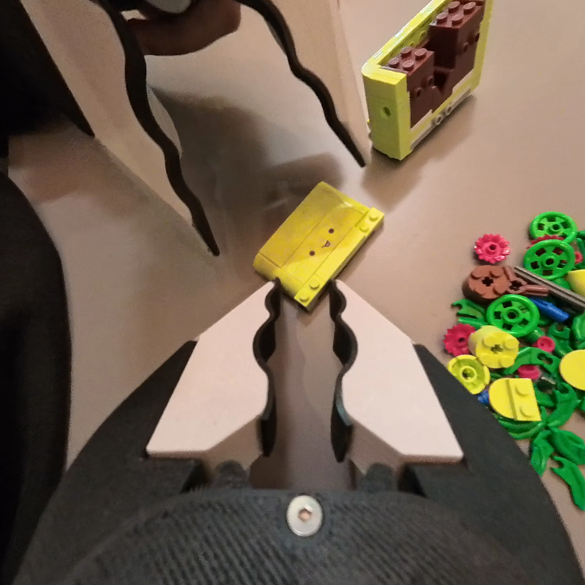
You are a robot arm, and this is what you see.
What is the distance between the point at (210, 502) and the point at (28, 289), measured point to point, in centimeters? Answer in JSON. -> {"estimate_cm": 18.5}
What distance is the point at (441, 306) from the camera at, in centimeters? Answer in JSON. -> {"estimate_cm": 14.1}
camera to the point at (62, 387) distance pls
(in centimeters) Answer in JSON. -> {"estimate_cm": 16.8}
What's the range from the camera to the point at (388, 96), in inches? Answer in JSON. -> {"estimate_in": 5.6}
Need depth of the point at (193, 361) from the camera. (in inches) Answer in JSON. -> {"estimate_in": 3.4}
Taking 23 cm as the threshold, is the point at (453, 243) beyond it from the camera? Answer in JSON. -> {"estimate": false}
